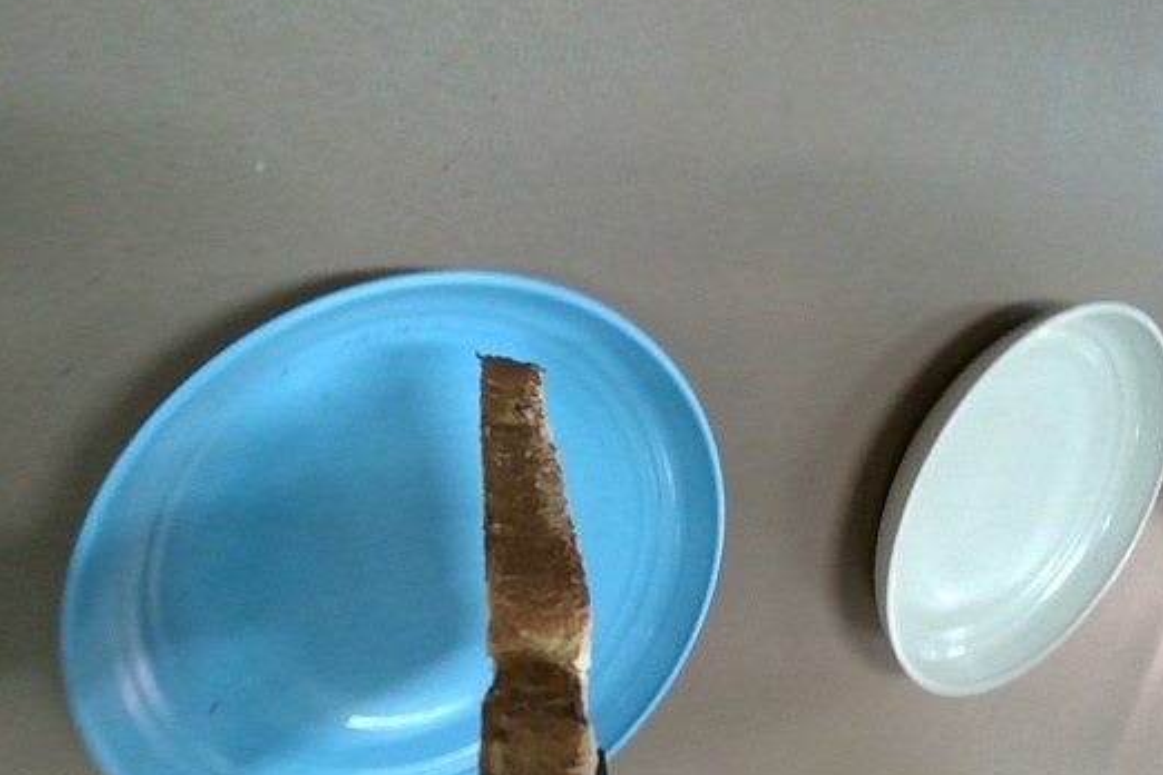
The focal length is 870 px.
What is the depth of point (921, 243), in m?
0.34
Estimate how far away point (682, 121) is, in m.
0.27
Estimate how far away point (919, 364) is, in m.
0.36
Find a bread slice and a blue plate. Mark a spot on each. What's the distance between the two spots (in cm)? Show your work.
Bread slice: pixel (540, 747), depth ≈ 11.9 cm
Blue plate: pixel (277, 669), depth ≈ 25.4 cm
Offset across the image ≈ 9.1 cm
Depth offset = 25.4 - 11.9 = 13.5 cm
Straight-line distance = √(offset across the image² + depth offset²) = √(9.1² + 13.5²) = 16.3 cm
